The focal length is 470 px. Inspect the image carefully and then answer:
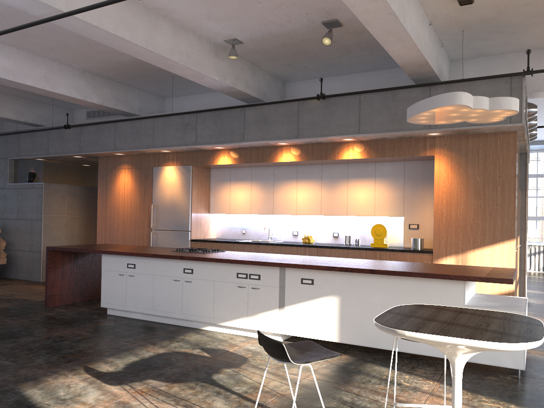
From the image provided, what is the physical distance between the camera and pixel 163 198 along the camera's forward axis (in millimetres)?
9143

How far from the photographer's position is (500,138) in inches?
253

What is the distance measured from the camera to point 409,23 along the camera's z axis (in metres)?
4.99

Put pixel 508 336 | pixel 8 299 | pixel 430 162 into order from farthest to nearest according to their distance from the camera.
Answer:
1. pixel 8 299
2. pixel 430 162
3. pixel 508 336

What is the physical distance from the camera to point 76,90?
26.4ft

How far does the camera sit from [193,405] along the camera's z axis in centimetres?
368

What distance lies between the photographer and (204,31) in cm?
633

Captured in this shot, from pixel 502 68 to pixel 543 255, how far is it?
922 centimetres

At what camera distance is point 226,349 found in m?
5.24

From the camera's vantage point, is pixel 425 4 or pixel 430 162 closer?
pixel 425 4

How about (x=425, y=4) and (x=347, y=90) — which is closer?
(x=425, y=4)

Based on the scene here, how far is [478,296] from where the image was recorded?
5211 millimetres

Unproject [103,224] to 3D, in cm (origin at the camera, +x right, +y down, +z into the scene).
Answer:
(-399, 22, 998)

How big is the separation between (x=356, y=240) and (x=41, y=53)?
5.82m

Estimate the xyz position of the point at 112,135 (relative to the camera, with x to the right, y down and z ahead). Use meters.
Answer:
(-3.51, -1.55, 9.21)

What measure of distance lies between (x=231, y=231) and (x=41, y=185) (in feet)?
14.5

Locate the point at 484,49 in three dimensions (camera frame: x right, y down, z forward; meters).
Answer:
(2.77, -2.38, 6.77)

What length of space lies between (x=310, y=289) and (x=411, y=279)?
117cm

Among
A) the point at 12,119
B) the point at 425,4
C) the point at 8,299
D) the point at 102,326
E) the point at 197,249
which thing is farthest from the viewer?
the point at 12,119

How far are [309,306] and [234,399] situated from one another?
1774 mm

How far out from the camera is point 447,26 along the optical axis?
600 centimetres

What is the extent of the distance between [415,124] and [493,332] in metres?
4.63

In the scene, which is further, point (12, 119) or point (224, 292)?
point (12, 119)
